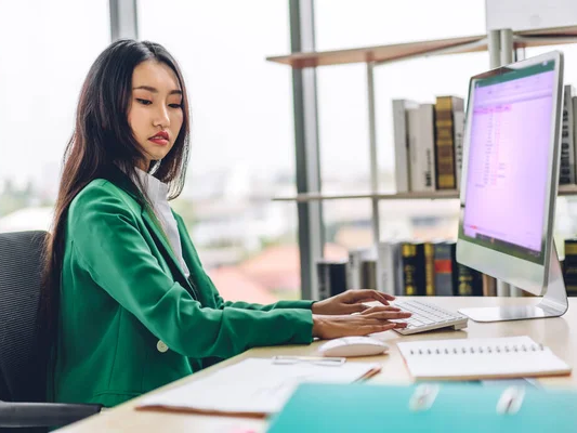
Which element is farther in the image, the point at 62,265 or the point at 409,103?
the point at 409,103

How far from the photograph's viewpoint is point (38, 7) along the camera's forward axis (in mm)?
2940

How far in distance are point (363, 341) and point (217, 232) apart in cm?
222

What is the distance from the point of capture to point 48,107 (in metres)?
2.99

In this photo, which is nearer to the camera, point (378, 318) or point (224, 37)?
point (378, 318)

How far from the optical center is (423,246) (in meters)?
2.62

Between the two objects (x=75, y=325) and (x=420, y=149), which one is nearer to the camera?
(x=75, y=325)

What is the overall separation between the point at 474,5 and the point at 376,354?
6.11ft

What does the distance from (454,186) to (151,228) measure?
123 centimetres

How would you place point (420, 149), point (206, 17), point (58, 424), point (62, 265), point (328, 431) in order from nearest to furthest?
1. point (328, 431)
2. point (58, 424)
3. point (62, 265)
4. point (420, 149)
5. point (206, 17)

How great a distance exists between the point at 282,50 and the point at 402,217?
81cm

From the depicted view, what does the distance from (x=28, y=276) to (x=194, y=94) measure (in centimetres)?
163

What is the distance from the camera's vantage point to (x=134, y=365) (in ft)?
4.90

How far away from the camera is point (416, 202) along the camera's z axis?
9.55ft

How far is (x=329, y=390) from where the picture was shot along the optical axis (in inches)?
31.9

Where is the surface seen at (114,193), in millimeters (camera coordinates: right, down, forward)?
(-329, -44, 1564)

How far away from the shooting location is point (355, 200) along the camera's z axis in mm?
2934

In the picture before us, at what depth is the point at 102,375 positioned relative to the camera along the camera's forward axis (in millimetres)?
1514

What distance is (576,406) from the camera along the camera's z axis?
75 cm

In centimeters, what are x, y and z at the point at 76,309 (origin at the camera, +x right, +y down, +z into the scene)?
(-40, 18, 157)

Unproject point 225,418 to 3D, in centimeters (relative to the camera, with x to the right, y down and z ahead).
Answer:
(-7, 24, 98)

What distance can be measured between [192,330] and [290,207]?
5.71ft

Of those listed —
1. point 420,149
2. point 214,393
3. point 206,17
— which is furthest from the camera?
point 206,17
